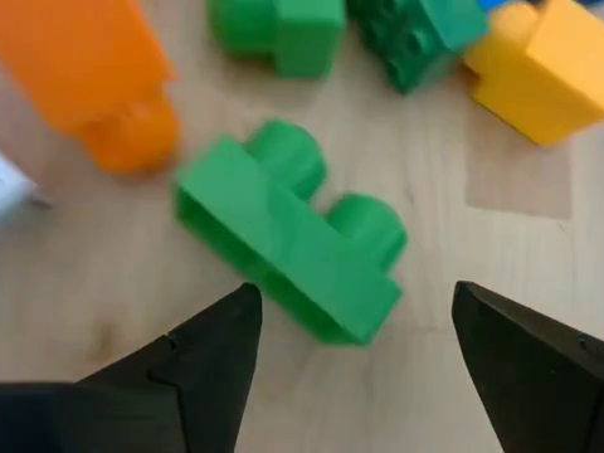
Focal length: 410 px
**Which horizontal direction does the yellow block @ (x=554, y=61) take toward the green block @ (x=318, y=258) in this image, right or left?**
Left

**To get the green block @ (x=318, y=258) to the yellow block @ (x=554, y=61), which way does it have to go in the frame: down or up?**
Up

